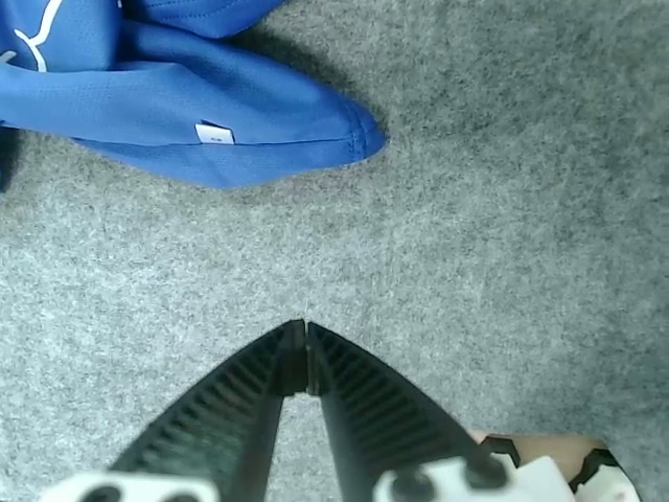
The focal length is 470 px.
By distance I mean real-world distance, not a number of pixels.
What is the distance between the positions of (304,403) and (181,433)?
0.173 m

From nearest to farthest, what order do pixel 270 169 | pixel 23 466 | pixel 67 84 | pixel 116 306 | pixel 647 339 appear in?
pixel 67 84 → pixel 270 169 → pixel 647 339 → pixel 116 306 → pixel 23 466

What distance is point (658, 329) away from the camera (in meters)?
0.225

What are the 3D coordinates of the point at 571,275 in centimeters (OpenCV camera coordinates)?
(11.3, 1.1, 22.3)

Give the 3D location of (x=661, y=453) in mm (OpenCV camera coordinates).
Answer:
(167, 102, 239)

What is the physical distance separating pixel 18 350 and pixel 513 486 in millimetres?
279

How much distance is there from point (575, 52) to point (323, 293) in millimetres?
154

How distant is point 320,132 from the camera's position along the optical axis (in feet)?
0.636

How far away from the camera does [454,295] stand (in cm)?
23.0

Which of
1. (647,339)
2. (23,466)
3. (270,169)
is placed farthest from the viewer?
(23,466)

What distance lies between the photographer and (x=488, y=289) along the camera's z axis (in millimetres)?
228

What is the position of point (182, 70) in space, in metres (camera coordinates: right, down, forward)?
(-0.054, -0.065, 0.171)

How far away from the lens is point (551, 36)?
199mm

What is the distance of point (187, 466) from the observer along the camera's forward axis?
8.0 cm

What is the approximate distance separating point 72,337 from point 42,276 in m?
0.036

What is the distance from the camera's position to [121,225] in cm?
24.0

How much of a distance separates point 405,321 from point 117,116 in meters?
0.156

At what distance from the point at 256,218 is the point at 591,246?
0.158 metres

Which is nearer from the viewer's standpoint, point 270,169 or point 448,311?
point 270,169

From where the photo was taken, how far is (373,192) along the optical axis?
22.3 cm

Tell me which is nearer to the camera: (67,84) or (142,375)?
(67,84)

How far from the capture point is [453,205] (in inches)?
8.68

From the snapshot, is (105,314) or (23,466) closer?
(105,314)
